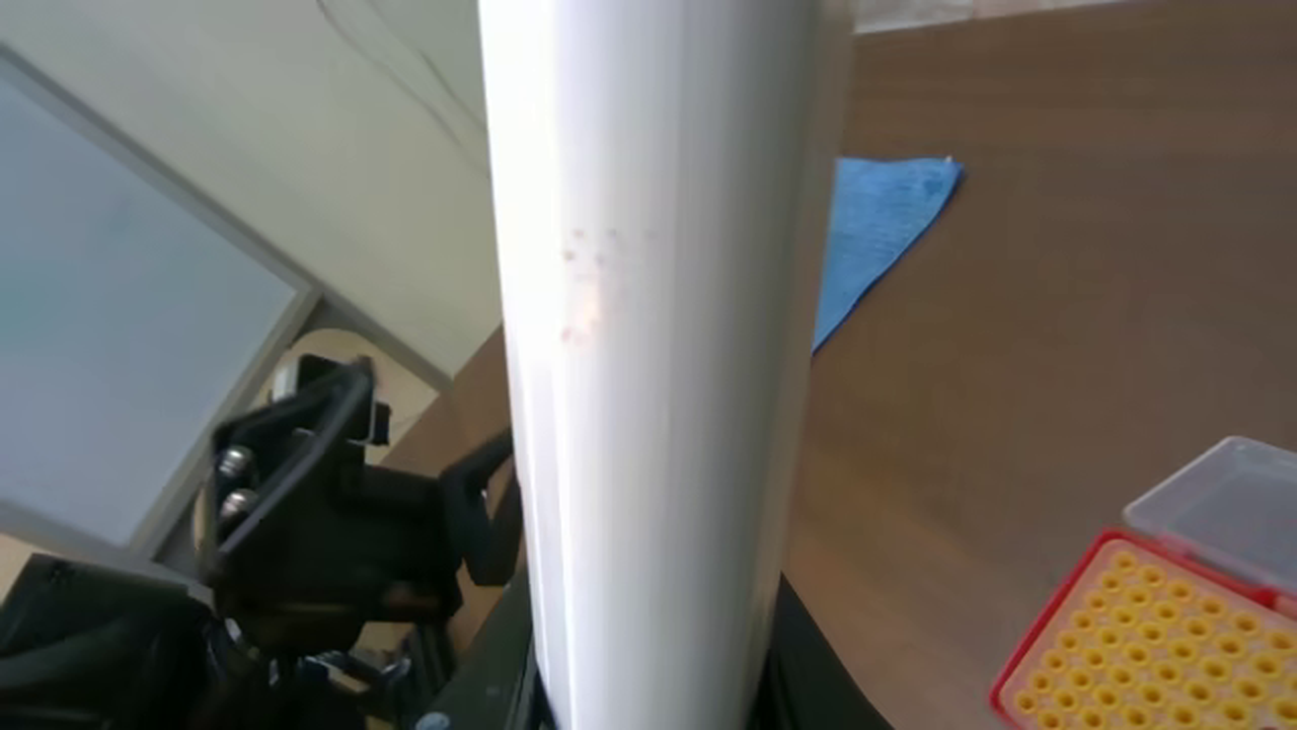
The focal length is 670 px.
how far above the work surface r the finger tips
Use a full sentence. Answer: To bring its tips level with the work surface, the hand must descend 27 centimeters.
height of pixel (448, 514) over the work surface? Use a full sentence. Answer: Measured up from the work surface, pixel (448, 514) is at 19 centimeters.
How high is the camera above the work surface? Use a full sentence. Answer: The camera is 34 centimeters above the work surface.
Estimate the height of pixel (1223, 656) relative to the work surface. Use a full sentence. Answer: Pixel (1223, 656) is 6 centimeters above the work surface.
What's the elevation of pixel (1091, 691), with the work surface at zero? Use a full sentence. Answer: Pixel (1091, 691) is 6 centimeters above the work surface.
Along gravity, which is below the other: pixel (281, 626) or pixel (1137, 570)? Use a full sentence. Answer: The one that's lower is pixel (1137, 570).
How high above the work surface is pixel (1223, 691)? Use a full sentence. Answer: Pixel (1223, 691) is 6 centimeters above the work surface.
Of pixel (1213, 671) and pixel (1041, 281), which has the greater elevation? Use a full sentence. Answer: Of pixel (1213, 671) and pixel (1041, 281), pixel (1213, 671) is higher.
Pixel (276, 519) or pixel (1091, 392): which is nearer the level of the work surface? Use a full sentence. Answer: The one that's lower is pixel (1091, 392).
